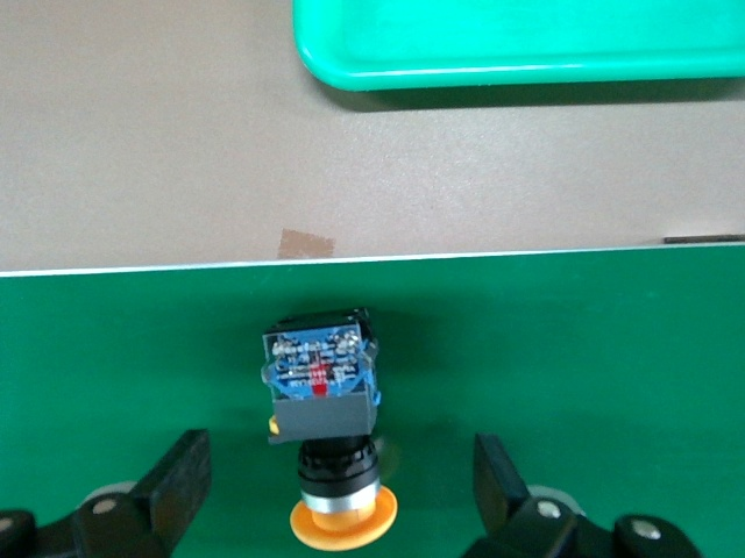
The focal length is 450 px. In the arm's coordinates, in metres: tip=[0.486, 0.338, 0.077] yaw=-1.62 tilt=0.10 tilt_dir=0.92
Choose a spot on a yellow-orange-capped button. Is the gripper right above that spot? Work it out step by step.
Yellow-orange-capped button: pixel (323, 391)
Spot straight below the gripper: (345, 444)
Error right in the image ≈ -0.005 m
Error up in the image ≈ 0.025 m
Image right, in the arm's axes = (cos(yaw), sin(yaw)) = (cos(-1.62), sin(-1.62)) = (-0.049, -0.999)
Image up, in the arm's axes = (-sin(yaw), cos(yaw)) = (0.999, -0.049)
Move = error right × image right + error up × image up = -0.005 × (-0.049, -0.999) + 0.025 × (0.999, -0.049) = (0.025, 0.004) m
Target = tip + move = (0.486, 0.338) + (0.025, 0.004) = (0.511, 0.342) m
Length of the move = √(0.025² + 0.004²) = 0.025 m
Lined up (within 0.02 m)? 0.025 ≥ 0.02, so no
